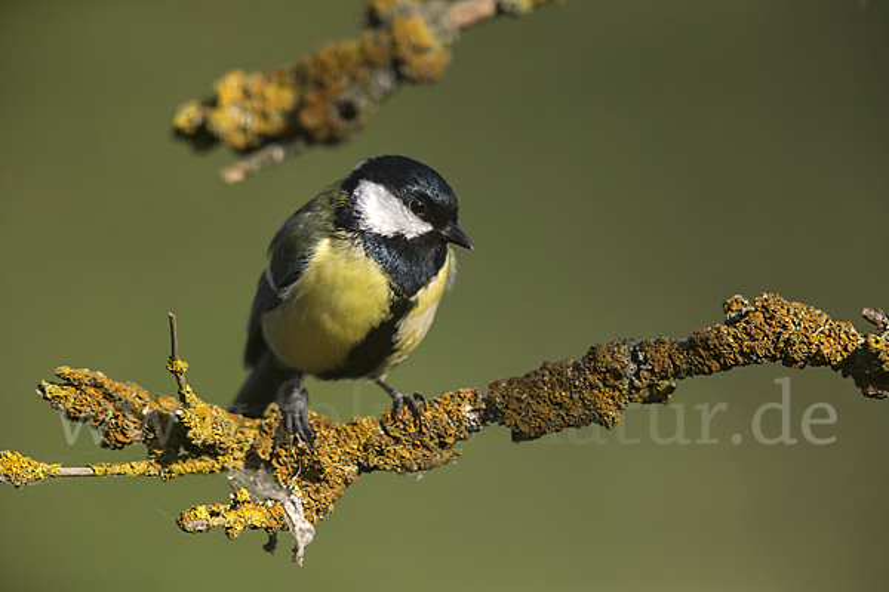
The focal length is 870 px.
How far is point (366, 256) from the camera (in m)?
0.224
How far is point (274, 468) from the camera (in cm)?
19.4
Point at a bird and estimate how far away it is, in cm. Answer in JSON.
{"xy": [351, 286], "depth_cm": 22.1}
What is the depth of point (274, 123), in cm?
21.0
